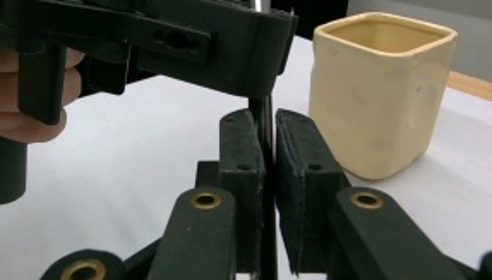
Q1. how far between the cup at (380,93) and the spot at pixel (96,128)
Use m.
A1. About 0.278 m

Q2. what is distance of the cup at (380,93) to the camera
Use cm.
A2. About 25.4 cm

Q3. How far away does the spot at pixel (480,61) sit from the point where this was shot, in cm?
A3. About 138.2 cm

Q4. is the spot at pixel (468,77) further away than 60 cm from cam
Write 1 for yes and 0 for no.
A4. 0

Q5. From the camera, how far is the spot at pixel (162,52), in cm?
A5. About 10.5 cm

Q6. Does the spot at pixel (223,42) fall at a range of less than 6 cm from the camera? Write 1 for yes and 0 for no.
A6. 0

